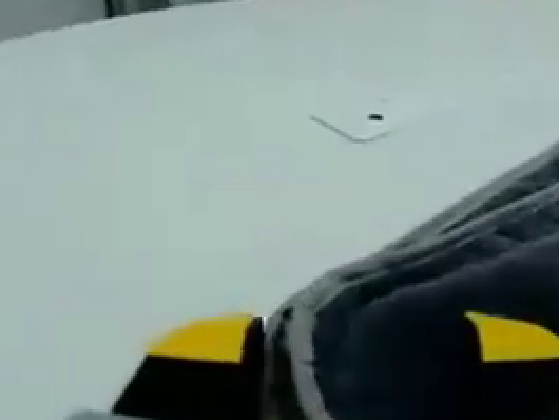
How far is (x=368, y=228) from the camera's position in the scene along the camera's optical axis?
20.5 cm

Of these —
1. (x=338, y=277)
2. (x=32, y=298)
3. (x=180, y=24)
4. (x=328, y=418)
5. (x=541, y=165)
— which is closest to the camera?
(x=328, y=418)

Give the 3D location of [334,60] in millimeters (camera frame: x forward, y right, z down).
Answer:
(429, 53, -151)

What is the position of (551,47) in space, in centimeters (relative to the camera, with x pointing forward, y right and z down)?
(47.1, 35.2, -20.4)

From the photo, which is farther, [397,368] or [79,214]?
[79,214]

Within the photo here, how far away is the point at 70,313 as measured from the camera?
168 mm

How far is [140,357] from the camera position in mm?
151

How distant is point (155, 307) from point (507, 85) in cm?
34.9

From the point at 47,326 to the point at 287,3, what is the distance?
2.364ft

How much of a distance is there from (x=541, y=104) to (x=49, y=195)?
0.368 meters

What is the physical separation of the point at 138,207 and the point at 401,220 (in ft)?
0.444

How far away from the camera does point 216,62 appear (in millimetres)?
438

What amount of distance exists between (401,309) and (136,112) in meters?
0.273

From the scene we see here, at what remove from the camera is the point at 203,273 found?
0.188m

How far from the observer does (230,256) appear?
0.196 m

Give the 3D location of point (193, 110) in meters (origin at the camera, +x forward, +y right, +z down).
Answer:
(0.333, -0.068, -0.073)

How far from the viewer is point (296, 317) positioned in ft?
0.433

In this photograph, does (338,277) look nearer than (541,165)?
Yes

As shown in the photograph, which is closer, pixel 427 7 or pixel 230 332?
pixel 230 332

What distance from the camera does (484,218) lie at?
170 mm

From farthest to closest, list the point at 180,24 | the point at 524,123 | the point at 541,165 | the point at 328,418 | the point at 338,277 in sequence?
1. the point at 180,24
2. the point at 524,123
3. the point at 541,165
4. the point at 338,277
5. the point at 328,418

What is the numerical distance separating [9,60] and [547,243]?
647mm

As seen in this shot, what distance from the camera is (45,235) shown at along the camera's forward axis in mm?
210
